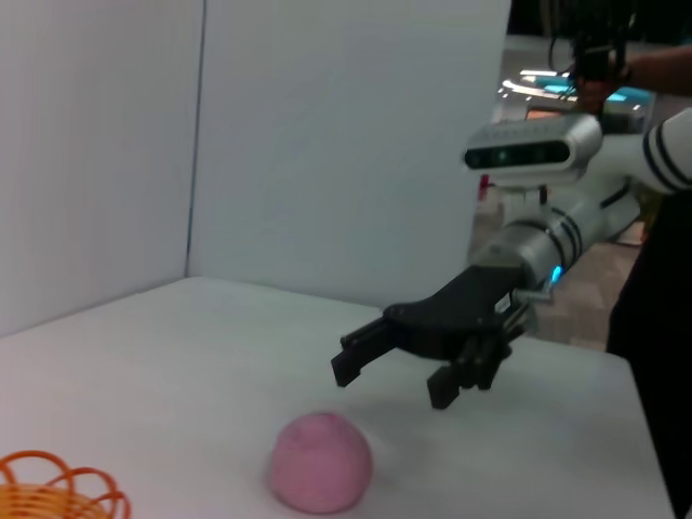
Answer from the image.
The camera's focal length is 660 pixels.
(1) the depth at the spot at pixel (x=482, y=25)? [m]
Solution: around 0.75m
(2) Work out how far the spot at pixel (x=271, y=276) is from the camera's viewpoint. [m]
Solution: around 0.86m
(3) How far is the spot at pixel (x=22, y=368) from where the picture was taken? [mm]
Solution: around 535mm
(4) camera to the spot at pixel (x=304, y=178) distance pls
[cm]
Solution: around 82cm
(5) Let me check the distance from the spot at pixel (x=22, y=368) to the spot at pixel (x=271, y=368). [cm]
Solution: around 20cm
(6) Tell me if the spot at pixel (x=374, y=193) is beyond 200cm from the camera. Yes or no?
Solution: no
